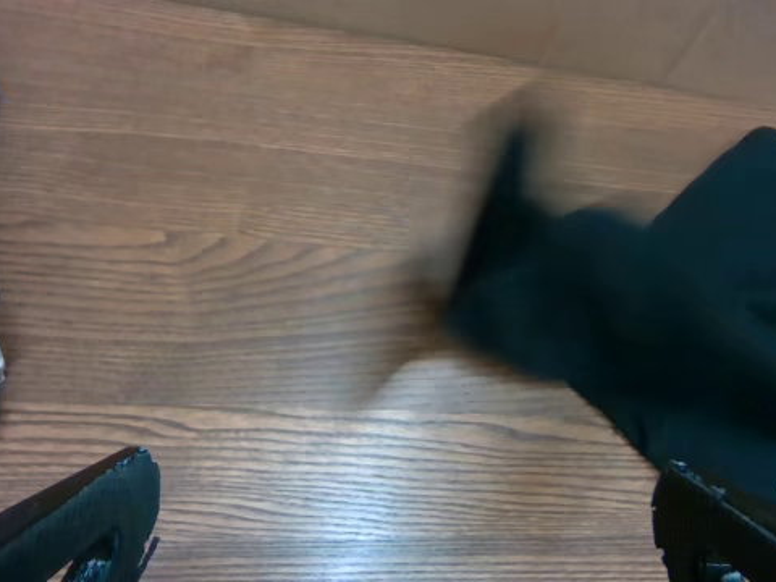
To get the black cloth located at (741, 396) out of the picture by the longest sideways route, do I slide it left or right?
Left.
Swinging the camera left or right would put the black cloth located at (741, 396) closer to the centre of view. Which is it?
Right.
